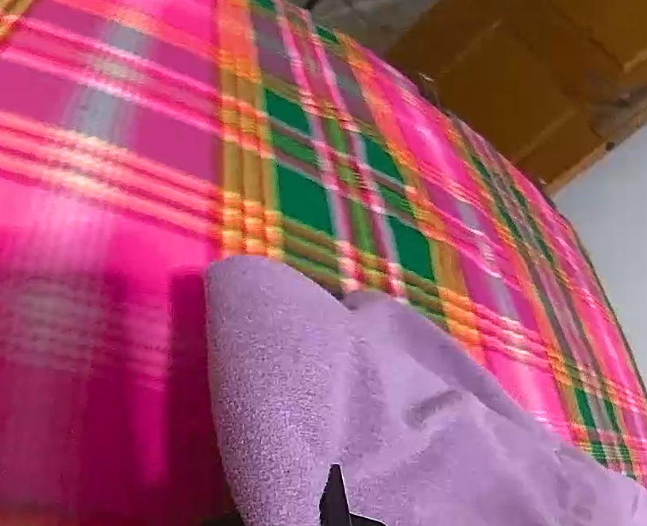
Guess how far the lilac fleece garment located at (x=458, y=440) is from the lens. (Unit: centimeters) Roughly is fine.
16 cm

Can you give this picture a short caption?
Soft purple cloth on bright plaid fabric

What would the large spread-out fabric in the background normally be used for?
It would normally be used to cover a surface such as a bed.

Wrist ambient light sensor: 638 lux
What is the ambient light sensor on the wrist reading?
638 lux

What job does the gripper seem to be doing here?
It seems to be handling a piece of soft purple cloth, perhaps to move or fold it.

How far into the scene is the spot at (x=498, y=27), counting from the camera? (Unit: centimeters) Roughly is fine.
141 cm

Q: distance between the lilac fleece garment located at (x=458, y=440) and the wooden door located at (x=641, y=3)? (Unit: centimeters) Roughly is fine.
140 cm

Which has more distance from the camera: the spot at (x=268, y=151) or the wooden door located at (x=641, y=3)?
the wooden door located at (x=641, y=3)

